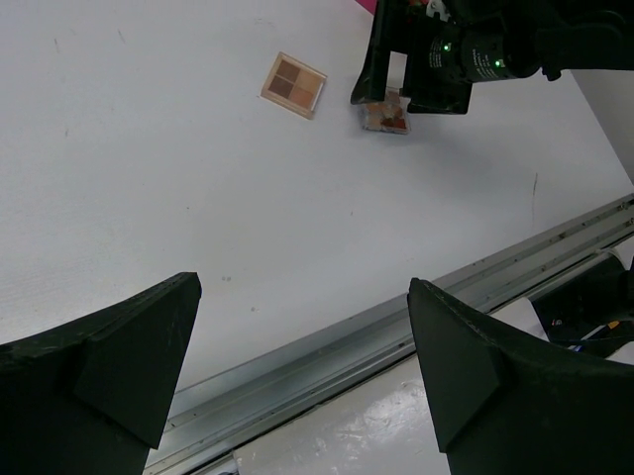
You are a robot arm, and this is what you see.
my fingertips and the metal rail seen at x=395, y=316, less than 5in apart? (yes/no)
No
